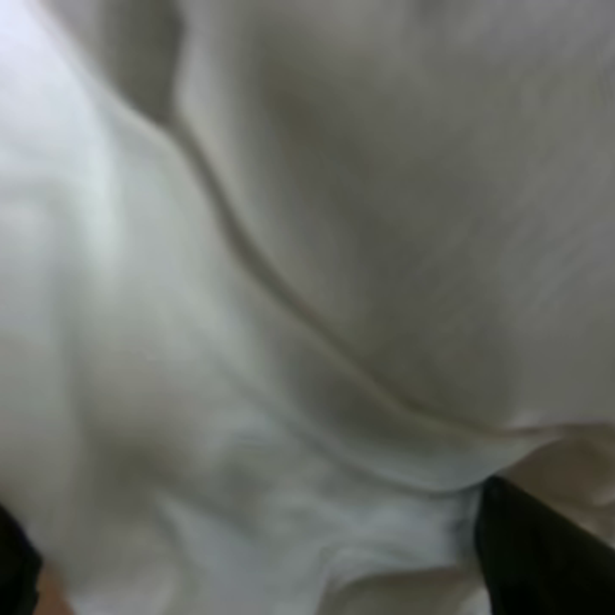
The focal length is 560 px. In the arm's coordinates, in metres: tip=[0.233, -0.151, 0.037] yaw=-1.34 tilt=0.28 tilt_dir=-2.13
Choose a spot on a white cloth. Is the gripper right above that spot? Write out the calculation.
White cloth: pixel (304, 262)
Going straight down, the gripper lands at: (234, 383)
Gap right in the picture ~ 0.015 m
Gap up in the picture ~ 0.025 m
Picture right, in the arm's axes = (cos(yaw), sin(yaw)) = (cos(-1.34), sin(-1.34)) = (0.229, -0.973)
Picture up, in the arm's axes = (-sin(yaw), cos(yaw)) = (0.973, 0.229)
Move = gap right * picture right + gap up * picture up = 0.015 * (0.229, -0.973) + 0.025 * (0.973, 0.229) = (0.028, -0.009) m
New position = tip + move = (0.233, -0.151) + (0.028, -0.009) = (0.261, -0.160) m
Distance to move = sqrt(0.028**2 + (-0.009)**2) = 0.029 m
Lined up (within 0.02 m)? 0.029 >= 0.02, so no
